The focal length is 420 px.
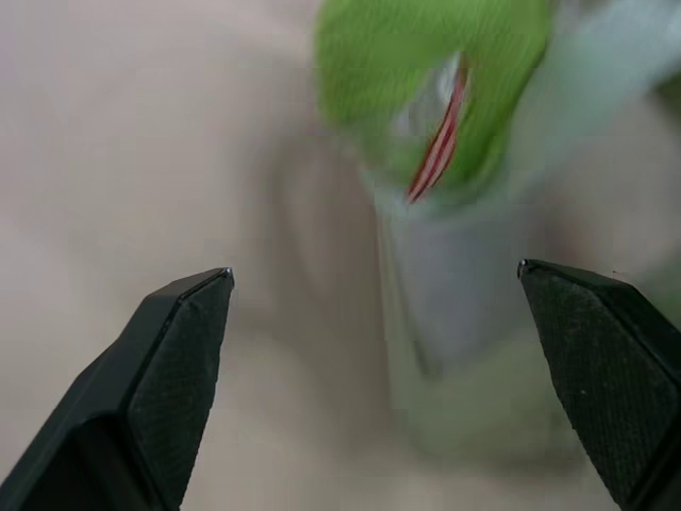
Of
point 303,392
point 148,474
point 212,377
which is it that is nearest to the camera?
point 148,474

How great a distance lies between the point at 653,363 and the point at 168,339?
0.075 meters

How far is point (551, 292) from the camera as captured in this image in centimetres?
9.0

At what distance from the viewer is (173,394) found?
0.067m

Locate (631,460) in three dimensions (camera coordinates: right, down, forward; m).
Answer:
(0.045, 0.032, 0.064)

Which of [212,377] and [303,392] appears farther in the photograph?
[303,392]

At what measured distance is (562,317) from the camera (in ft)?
0.279

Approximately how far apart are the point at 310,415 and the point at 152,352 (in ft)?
0.352

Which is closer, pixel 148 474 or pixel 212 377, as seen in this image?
pixel 148 474

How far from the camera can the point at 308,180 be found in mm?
236

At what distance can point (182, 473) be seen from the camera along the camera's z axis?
6.9 cm

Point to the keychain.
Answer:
(431, 96)

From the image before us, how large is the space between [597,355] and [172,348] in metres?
0.073

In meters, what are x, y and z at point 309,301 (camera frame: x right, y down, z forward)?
(-0.016, 0.021, 0.193)

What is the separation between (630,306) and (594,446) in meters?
0.026

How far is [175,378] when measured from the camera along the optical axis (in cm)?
6.8

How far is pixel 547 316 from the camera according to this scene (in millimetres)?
91

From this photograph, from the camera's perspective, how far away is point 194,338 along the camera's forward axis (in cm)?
7.7
